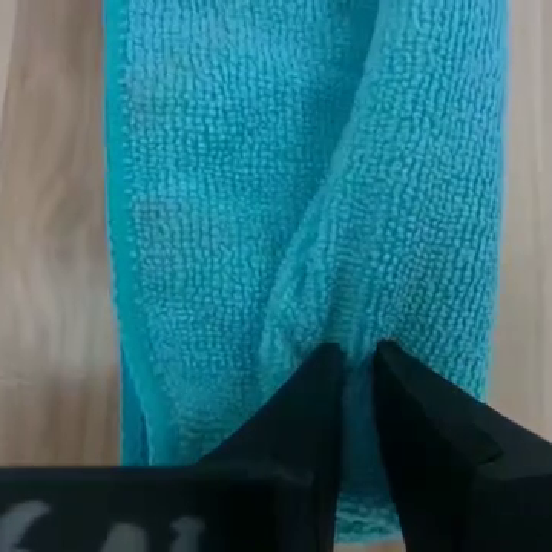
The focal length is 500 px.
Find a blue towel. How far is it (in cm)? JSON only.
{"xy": [305, 109], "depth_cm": 11.6}
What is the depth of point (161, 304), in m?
0.11
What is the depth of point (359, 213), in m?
0.10
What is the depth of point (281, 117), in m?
0.12
